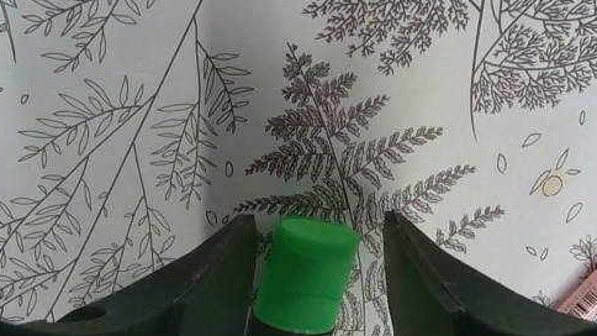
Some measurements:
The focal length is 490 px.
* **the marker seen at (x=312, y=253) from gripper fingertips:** 16 mm
